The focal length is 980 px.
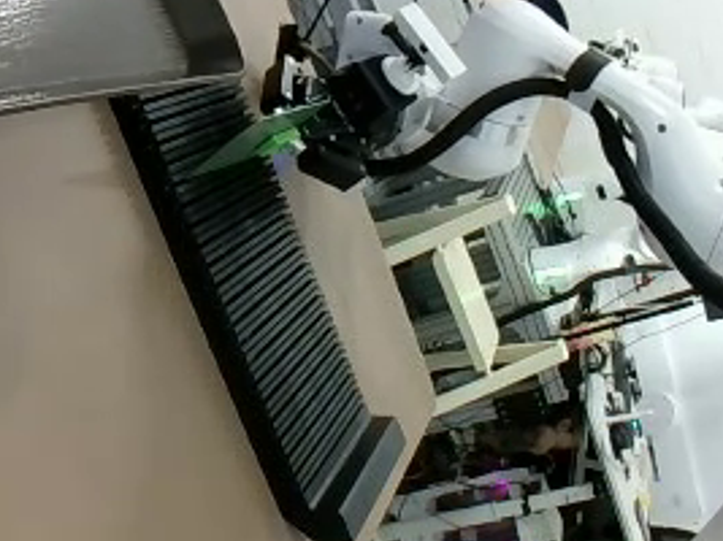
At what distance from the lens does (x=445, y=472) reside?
9.965 feet

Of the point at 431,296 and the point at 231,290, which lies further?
the point at 431,296

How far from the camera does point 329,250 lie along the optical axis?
96.0 centimetres

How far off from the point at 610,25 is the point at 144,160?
3727 mm

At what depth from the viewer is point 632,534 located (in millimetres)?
2763

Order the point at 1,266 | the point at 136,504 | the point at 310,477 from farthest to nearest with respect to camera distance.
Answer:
the point at 310,477, the point at 136,504, the point at 1,266

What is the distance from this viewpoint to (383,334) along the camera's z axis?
1034 mm

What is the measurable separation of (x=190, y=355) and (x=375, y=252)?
430mm

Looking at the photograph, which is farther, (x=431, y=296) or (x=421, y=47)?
(x=431, y=296)

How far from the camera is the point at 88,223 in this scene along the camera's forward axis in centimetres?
61.7

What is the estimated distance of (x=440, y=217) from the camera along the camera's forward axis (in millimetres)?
2294

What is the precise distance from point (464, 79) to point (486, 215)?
141.1 cm

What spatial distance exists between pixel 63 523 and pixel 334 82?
1.605ft

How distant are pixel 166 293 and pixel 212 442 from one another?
0.360 feet

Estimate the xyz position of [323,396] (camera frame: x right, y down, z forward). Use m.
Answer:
(-0.031, 0.106, 0.823)

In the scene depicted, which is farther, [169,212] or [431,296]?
[431,296]

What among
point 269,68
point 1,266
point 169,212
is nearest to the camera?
point 1,266

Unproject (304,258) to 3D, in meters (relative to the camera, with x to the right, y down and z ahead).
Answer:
(-0.050, -0.011, 0.863)

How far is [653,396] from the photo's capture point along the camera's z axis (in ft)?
9.122

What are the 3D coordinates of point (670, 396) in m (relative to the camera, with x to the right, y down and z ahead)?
(0.905, 0.358, 2.760)

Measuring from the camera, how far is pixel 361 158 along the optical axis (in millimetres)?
886

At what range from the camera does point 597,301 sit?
2.769 meters

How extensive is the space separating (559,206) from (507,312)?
1.370 ft
